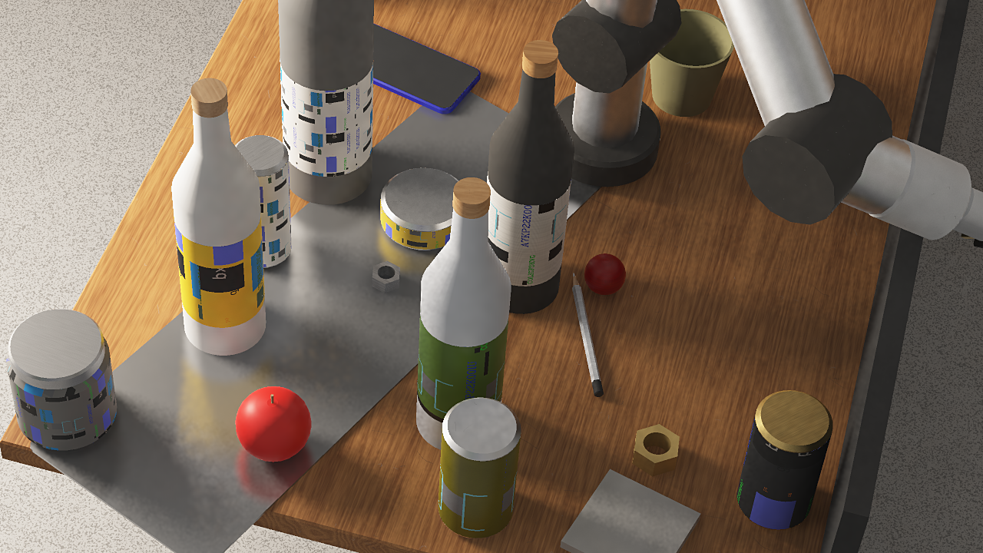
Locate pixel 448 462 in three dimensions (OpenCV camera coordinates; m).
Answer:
(-0.036, 0.156, 1.764)

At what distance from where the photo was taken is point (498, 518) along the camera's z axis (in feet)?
5.938

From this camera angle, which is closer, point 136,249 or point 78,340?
point 78,340

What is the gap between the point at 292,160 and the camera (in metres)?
2.051

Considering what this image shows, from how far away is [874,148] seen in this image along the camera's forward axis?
1.707 meters

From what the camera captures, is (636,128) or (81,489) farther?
(81,489)

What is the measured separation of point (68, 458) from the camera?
1.859 metres

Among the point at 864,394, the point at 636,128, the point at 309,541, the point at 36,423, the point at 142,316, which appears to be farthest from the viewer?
the point at 309,541

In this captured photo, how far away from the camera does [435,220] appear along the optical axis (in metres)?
2.024

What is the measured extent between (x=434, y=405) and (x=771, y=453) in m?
0.298

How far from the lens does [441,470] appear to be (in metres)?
1.788

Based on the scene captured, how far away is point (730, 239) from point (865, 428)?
0.459 metres

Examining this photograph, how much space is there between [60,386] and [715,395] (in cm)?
59.5

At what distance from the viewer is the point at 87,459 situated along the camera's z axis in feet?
6.101

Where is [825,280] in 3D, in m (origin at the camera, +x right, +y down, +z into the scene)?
(0.325, 0.004, 2.048)

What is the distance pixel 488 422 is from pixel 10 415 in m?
1.097

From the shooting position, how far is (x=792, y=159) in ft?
5.508
